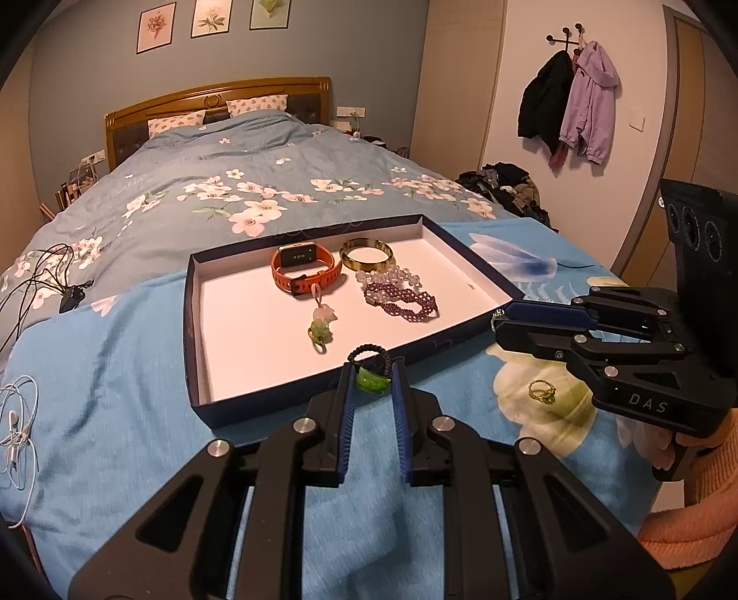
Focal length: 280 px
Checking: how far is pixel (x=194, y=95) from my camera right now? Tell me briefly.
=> In camera coordinates, pixel (x=194, y=95) has a depth of 1.328 meters.
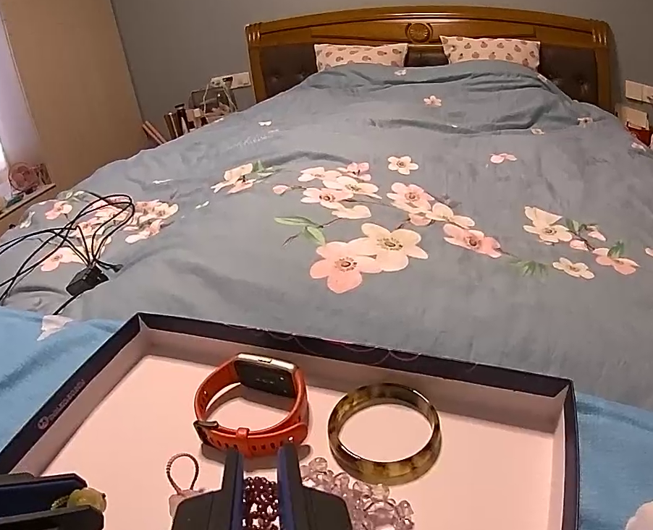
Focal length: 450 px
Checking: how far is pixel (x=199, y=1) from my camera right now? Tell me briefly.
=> In camera coordinates, pixel (x=199, y=1) has a depth of 2.196 meters.
